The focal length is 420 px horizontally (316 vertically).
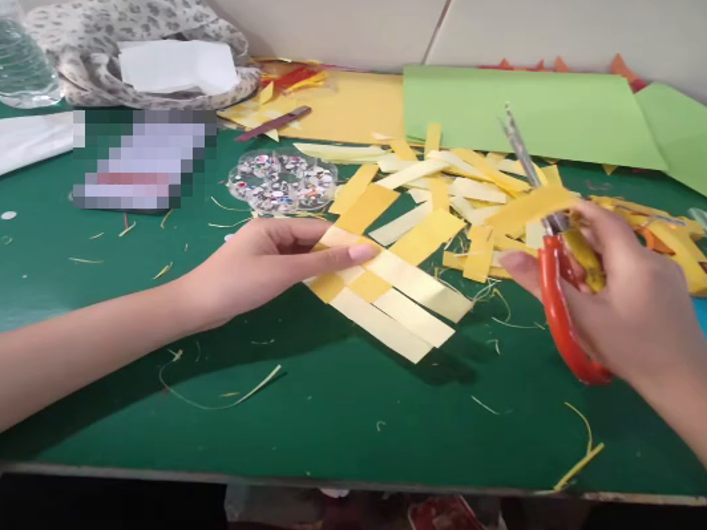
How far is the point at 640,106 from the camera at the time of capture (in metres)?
0.50

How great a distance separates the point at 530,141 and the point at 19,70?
561mm

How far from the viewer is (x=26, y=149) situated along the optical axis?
1.160ft

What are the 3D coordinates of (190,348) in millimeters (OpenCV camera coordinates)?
(-103, 67, 283)

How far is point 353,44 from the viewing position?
52.0 centimetres

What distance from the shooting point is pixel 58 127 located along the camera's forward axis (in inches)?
14.84

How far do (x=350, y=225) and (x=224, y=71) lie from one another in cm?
33.4

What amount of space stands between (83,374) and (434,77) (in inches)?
21.84

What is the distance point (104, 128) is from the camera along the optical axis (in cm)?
37.5

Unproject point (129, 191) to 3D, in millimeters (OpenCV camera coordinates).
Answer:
(-188, -79, 333)

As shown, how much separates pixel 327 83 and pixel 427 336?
0.44 meters

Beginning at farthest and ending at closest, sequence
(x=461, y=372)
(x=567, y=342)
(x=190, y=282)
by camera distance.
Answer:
1. (x=461, y=372)
2. (x=190, y=282)
3. (x=567, y=342)

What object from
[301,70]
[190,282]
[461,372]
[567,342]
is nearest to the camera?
[567,342]

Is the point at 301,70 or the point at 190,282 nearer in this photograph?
the point at 190,282

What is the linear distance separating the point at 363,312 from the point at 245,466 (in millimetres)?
120

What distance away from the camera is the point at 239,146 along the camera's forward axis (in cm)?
39.5

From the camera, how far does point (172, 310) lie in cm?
23.2

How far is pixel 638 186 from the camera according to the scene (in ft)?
1.52

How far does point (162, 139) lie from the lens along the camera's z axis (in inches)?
14.96

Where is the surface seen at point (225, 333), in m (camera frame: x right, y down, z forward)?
(-0.084, 0.057, 0.292)

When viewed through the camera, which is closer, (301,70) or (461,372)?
(461,372)

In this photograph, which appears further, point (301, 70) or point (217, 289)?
point (301, 70)

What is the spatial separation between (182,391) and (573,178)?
1.479 ft
